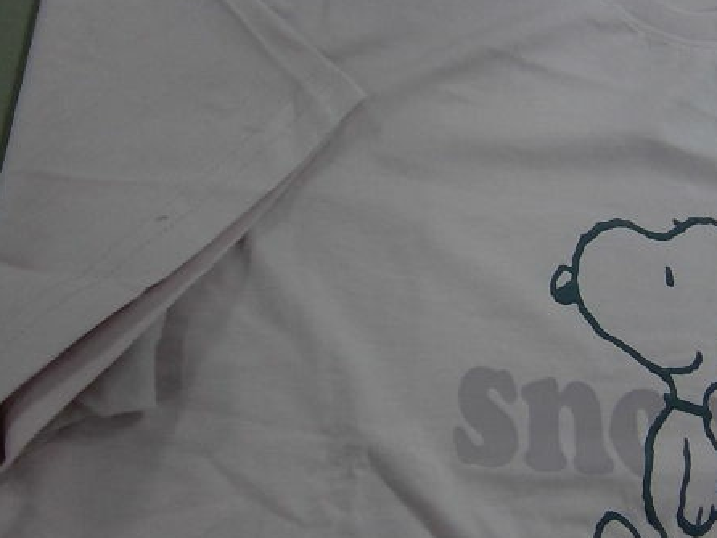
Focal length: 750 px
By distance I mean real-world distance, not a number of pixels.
[request] Tell me how far it is between point <457, 183> and point <407, 291>.
[reply] Straight line: 5.0 cm.
[request] How far is point <590, 407> away from point <470, 4>?
[reply] Approximately 17.1 cm.
[request] From where this photo was taken, how far away is point <454, 98>?
[reply] Approximately 29.8 cm.
